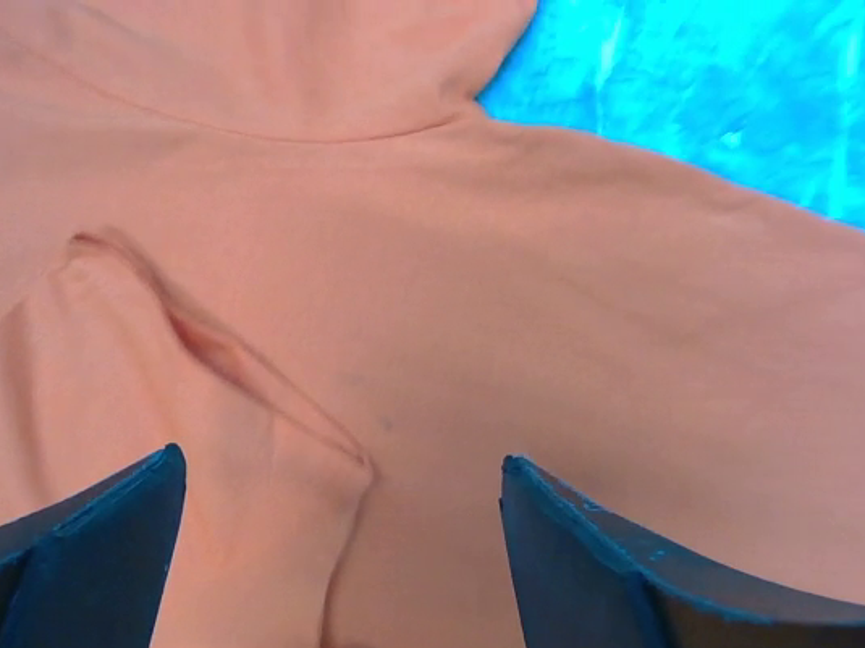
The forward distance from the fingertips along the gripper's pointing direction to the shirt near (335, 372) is 80 mm.
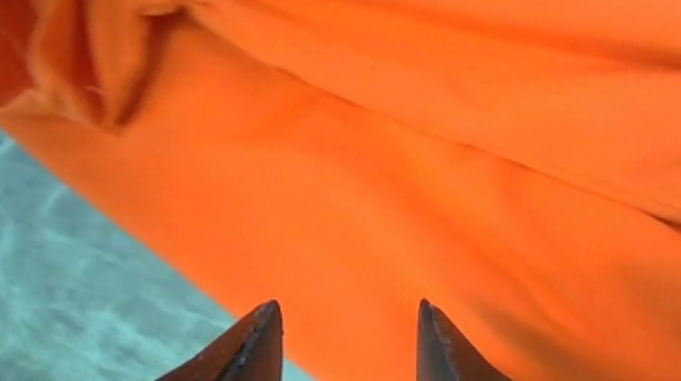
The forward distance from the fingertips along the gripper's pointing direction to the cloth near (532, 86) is 63 mm.
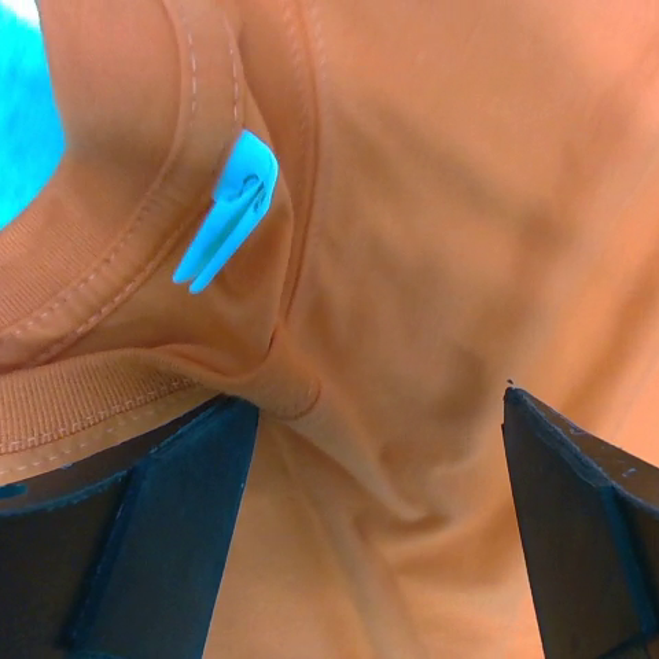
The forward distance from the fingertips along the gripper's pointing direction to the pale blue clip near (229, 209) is 15 mm.
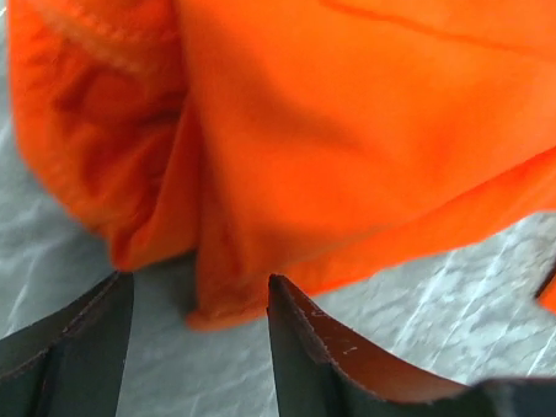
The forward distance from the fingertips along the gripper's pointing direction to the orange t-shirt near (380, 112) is 19 mm.
